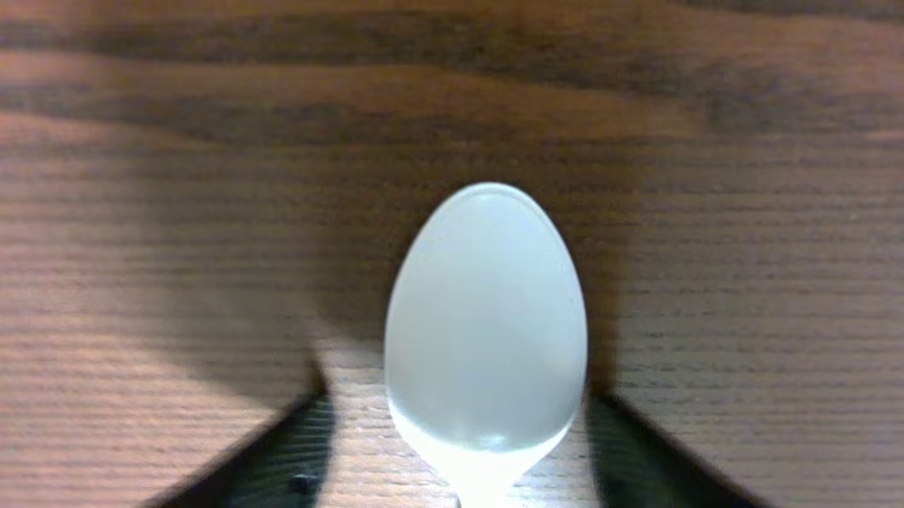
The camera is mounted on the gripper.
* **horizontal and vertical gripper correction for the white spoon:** 6 mm to the right, 28 mm up.
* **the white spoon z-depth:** 77 mm.
